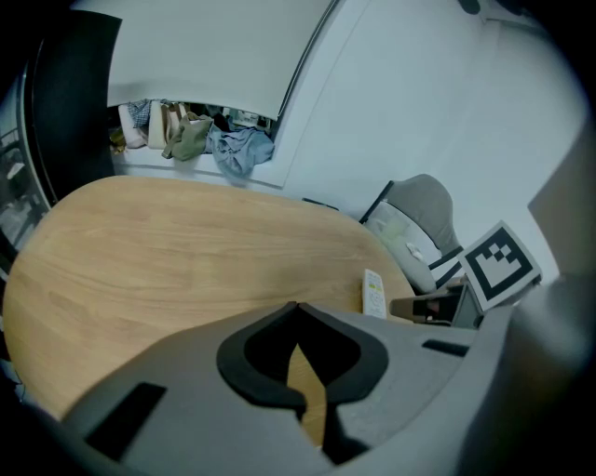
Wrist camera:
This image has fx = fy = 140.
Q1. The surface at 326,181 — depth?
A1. 84.9 cm

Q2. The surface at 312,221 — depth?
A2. 36.9 cm

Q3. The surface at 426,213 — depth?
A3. 64.1 cm

